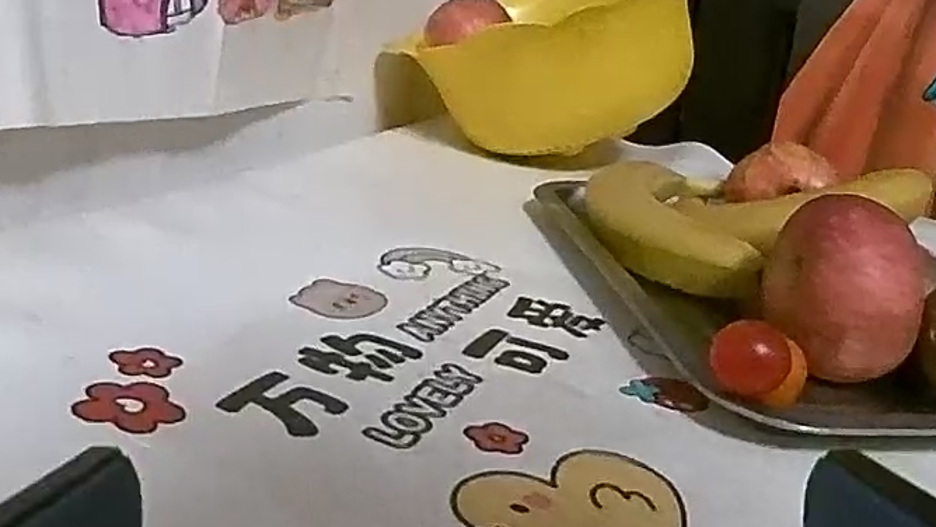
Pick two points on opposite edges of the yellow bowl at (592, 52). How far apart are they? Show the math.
Physical size ≈ 16.8 cm
Edge pixels: (453, 118), (686, 3)
Size in the image = √((686 - 453)² + (118 - 3)²) = 260 px
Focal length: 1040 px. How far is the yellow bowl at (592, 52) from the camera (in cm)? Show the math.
Depth = focal length × physical size / size in the image = 1040 × 16.8 / 260 = 67.2 cm
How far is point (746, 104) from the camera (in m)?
1.058
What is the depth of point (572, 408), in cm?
32.9
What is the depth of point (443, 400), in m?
0.320
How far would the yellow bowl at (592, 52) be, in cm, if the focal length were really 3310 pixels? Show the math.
Depth = focal length × physical size / size in the image = 3310 × 16.8 / 260 = 213.9 cm
